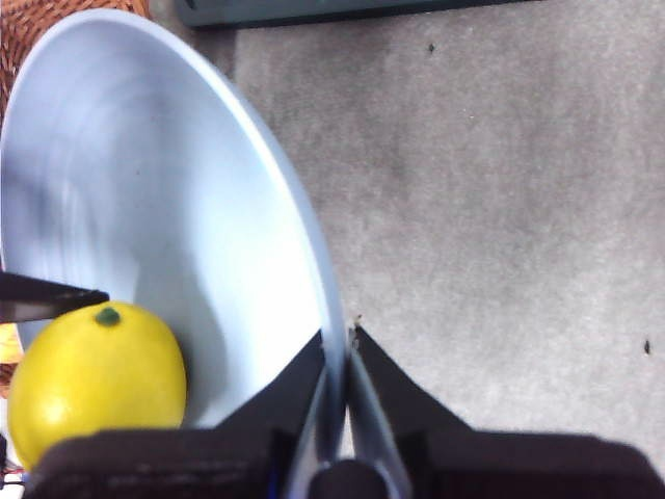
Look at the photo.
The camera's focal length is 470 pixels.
**Which is farther out, the lemon or the spot at pixel column 316, row 257?**
The lemon.

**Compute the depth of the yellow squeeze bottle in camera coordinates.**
Yellow squeeze bottle not visible.

**Which is at less depth: the spot at pixel column 513, row 115 or the spot at pixel column 102, row 80?**
The spot at pixel column 102, row 80.

**Check: the spot at pixel column 640, row 143 nearer than 40 centimeters to camera?**
Yes.

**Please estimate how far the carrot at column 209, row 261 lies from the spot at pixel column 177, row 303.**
Can't see any carrot.

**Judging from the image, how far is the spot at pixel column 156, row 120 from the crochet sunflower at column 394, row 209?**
No crochet sunflower in this image.

